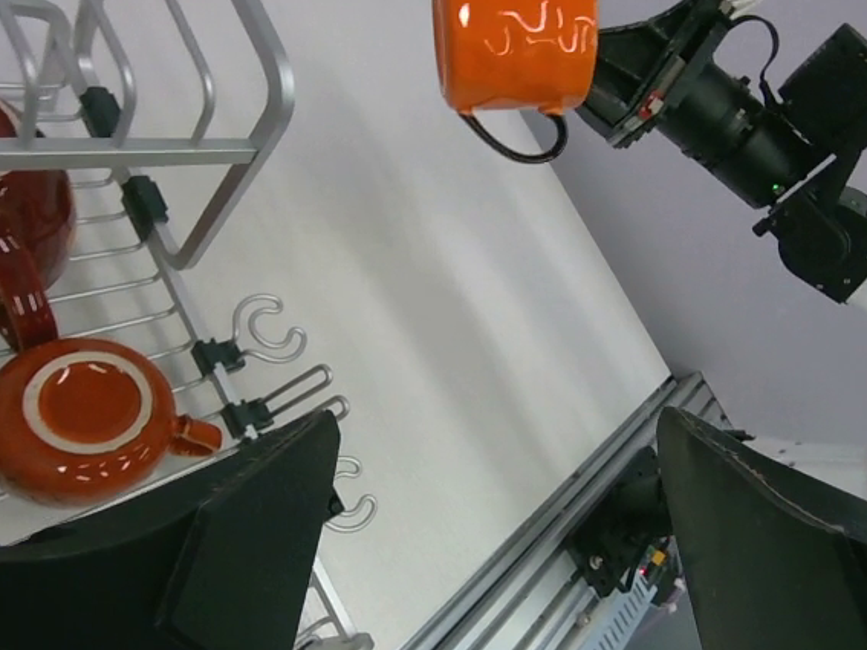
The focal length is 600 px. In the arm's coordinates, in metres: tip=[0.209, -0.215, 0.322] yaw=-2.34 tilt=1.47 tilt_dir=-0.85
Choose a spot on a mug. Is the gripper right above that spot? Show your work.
Mug: pixel (516, 39)
Where the gripper would land: (172, 593)
Error right in the picture ≈ 0.037 m
Error up in the picture ≈ 0.251 m
Picture right, in the arm's axes = (cos(yaw), sin(yaw)) = (cos(-2.34), sin(-2.34)) = (-0.696, -0.718)
Picture up, in the arm's axes = (-sin(yaw), cos(yaw)) = (0.718, -0.696)
Move = error right · picture right + error up · picture up = 0.037 · (-0.696, -0.718) + 0.251 · (0.718, -0.696) = (0.154, -0.201) m
Target = tip + move = (0.209, -0.215) + (0.154, -0.201) = (0.363, -0.416) m
Distance to move = √(0.154² + (-0.201)²) = 0.253 m
Lined up (within 0.02 m)? 0.253 ≥ 0.02, so no
